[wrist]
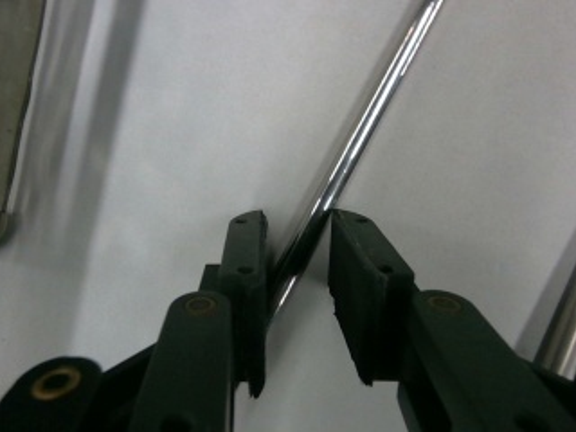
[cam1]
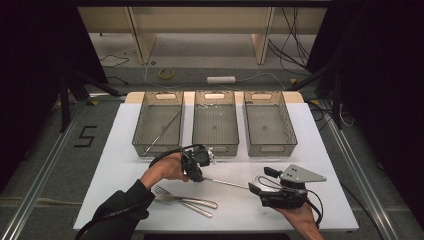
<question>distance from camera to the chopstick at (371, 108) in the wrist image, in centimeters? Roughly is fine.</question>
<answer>Somewhere near 11 cm.</answer>
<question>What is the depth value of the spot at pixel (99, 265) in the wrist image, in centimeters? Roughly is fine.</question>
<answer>11 cm or so.</answer>
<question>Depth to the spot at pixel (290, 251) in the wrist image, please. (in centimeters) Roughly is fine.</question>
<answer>Estimated at 11 cm.</answer>
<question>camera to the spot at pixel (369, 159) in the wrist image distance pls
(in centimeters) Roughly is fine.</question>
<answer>The camera is 11 cm from the spot at pixel (369, 159) in the wrist image.</answer>
